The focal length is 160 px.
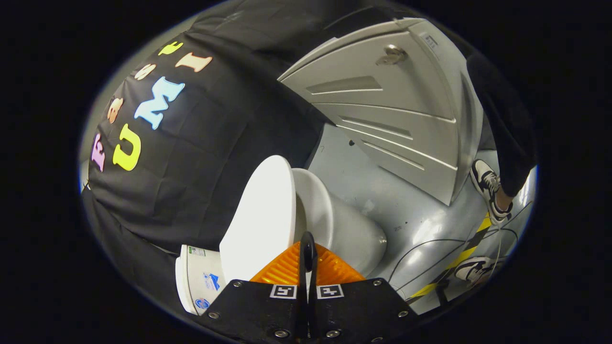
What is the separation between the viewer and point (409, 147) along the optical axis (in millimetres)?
235

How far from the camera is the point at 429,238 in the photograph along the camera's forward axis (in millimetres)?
289

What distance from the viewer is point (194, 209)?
2.778 ft

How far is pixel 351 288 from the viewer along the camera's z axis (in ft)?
0.207

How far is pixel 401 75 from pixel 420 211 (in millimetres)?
396

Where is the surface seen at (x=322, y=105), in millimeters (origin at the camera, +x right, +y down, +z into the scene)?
(29, -199, 335)

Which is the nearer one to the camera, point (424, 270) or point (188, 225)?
point (424, 270)

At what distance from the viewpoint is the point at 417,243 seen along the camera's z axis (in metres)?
0.307

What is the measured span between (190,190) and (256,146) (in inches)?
22.30

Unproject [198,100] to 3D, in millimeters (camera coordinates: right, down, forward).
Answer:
(-687, -547, 656)

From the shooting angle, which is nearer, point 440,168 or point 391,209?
point 440,168

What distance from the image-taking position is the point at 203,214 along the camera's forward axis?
889 millimetres

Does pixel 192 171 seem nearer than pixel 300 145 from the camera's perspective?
Yes

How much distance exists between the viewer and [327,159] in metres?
0.787

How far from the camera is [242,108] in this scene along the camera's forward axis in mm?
823

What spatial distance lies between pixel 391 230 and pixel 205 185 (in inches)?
40.34

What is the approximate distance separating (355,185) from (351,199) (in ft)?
0.202

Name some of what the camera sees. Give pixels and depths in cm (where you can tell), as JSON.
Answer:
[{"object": "white cistern", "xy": [198, 282]}, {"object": "grey floor", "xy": [420, 224], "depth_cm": 32.7}]
